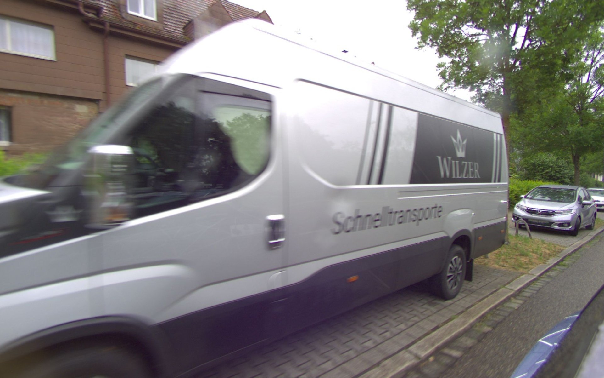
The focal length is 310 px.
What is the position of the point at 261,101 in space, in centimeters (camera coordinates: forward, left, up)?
(212, 25, 54)

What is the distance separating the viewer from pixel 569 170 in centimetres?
2903

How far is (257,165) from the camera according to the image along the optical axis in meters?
2.09

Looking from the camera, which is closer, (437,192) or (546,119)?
(437,192)

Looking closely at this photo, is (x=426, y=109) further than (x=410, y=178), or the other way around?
(x=426, y=109)

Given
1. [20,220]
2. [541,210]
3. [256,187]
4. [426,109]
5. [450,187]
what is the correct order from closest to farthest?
[20,220], [256,187], [426,109], [450,187], [541,210]

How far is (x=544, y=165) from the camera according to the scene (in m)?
29.6

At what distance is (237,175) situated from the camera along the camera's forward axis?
6.39 ft

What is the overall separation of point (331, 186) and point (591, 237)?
36.1ft

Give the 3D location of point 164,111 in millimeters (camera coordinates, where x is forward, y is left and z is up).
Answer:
(1611, 690, 365)

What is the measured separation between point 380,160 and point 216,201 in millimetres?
1684

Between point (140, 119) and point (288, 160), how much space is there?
95 cm

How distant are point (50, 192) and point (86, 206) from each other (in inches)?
11.2

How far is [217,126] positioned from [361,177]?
1.36 meters

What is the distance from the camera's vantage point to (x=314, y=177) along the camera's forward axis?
7.80 ft

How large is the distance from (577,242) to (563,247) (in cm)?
154

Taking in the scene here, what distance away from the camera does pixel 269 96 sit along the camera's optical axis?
211 centimetres

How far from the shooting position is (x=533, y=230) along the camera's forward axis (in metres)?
9.93

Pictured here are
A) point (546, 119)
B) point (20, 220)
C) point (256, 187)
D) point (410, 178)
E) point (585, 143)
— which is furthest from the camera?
point (546, 119)

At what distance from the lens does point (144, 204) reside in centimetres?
154

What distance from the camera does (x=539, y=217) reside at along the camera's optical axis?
9.88 meters

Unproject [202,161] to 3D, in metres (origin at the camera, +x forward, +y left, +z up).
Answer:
(1.76, 0.53, 0.13)

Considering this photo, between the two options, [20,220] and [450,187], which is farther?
[450,187]
